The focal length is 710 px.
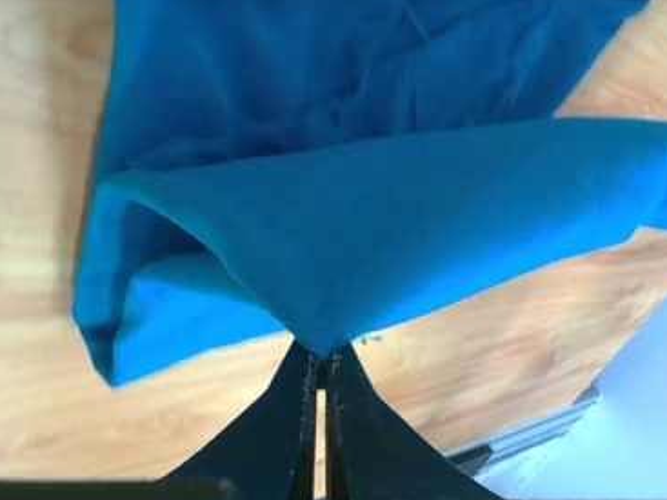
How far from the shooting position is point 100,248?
0.832 feet

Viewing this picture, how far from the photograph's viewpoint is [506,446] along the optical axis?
0.80 metres

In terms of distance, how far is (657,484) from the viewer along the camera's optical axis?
0.84 meters

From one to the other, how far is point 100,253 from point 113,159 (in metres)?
0.04

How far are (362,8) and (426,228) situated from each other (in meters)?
0.12

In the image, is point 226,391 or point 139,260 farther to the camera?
point 226,391

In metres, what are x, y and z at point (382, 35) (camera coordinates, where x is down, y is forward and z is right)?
(-0.079, 0.262, 0.018)

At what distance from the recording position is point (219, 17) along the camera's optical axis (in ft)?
0.72

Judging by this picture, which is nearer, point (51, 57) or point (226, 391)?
point (51, 57)

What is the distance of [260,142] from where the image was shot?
0.847 feet

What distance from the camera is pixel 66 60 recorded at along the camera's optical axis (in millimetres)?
206

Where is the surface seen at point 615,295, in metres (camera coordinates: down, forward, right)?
(0.041, 0.642, 0.254)

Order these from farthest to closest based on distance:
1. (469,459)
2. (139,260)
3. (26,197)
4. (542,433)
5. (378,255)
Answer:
(542,433) → (469,459) → (139,260) → (26,197) → (378,255)

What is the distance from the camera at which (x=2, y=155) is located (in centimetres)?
21.6

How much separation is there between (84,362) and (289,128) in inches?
5.42

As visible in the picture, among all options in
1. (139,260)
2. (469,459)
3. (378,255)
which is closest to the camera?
(378,255)

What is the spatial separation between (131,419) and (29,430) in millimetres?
53

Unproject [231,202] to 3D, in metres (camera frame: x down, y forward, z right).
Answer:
(-0.012, 0.179, -0.026)

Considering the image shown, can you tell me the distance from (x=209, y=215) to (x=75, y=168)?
8.2 cm

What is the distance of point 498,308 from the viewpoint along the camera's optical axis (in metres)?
0.52

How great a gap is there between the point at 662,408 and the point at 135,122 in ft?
2.57

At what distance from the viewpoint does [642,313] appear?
0.74m

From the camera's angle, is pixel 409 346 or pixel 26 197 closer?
pixel 26 197
